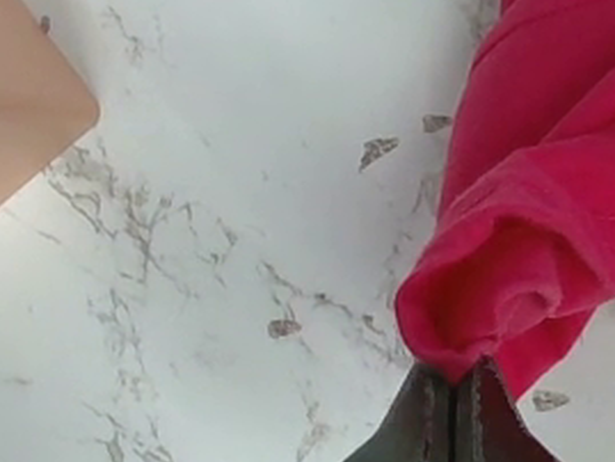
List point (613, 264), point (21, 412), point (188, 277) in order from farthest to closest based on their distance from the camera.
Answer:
point (21, 412) > point (188, 277) > point (613, 264)

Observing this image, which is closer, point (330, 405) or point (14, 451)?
point (330, 405)

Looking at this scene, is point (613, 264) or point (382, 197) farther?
point (382, 197)

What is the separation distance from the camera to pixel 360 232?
0.275m

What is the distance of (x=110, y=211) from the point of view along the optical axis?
0.298 m

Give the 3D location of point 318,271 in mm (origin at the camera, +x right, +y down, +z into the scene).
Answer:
(4, 12, 280)

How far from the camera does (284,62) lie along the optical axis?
0.910 ft

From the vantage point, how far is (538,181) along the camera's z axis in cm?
19.1

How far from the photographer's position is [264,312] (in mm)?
287

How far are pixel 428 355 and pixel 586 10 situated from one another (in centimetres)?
11.6

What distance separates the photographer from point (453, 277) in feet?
0.541

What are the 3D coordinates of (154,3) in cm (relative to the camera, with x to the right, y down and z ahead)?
(-4.5, -6.9, 28.7)

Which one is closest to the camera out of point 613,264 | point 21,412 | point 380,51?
point 613,264

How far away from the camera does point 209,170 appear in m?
0.287

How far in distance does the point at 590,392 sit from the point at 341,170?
0.101m

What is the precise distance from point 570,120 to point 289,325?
114mm

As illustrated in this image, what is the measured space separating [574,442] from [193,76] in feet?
0.530

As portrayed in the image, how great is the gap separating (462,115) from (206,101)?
86 mm

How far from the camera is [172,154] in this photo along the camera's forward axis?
0.290 metres

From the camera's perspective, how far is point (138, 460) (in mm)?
304

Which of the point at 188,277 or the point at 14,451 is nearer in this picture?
the point at 188,277

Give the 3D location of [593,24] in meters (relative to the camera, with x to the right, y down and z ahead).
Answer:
(0.070, -0.051, 0.215)
